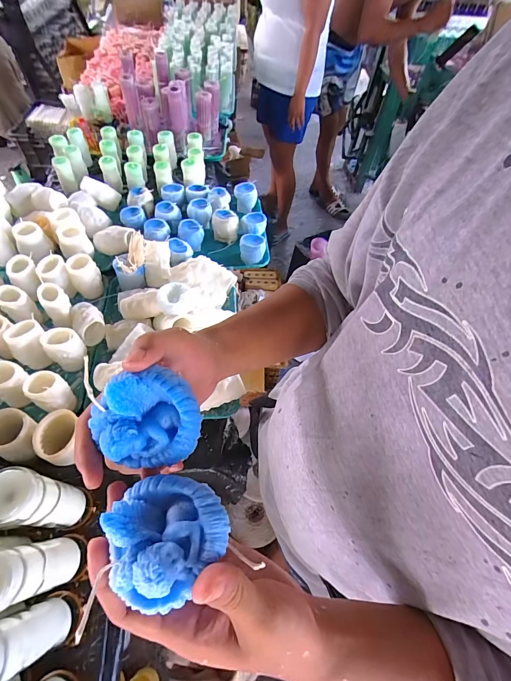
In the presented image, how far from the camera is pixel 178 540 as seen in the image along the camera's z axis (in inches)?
7.27

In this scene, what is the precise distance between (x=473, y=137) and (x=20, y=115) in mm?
2629

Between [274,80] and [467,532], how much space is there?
6.444 feet

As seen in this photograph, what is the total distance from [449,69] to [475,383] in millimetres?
2006

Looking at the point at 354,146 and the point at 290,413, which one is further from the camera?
the point at 354,146

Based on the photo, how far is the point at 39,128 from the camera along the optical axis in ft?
6.805

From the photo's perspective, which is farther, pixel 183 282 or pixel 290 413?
pixel 183 282

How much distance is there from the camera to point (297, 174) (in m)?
2.498

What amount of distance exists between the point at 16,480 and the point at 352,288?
479mm

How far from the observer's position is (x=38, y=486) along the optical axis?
1.374 ft

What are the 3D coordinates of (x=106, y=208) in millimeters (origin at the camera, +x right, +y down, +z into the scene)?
(-465, -404, 1054)

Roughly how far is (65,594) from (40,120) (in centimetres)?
255.5

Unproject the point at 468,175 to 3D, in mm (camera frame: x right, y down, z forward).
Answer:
(134, -103, 228)

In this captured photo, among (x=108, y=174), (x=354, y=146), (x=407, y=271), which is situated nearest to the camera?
(x=407, y=271)

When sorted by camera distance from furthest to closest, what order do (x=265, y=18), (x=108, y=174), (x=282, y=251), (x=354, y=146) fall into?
1. (x=354, y=146)
2. (x=282, y=251)
3. (x=265, y=18)
4. (x=108, y=174)

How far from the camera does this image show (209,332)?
0.327 meters

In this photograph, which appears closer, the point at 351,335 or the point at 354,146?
the point at 351,335

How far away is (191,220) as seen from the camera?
3.192 ft

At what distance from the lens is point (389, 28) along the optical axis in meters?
1.797

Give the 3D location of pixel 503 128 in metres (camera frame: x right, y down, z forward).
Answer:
(0.144, -0.122, 0.214)

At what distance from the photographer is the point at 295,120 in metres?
1.546

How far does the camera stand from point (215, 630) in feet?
0.608

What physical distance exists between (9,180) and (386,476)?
2.680 m
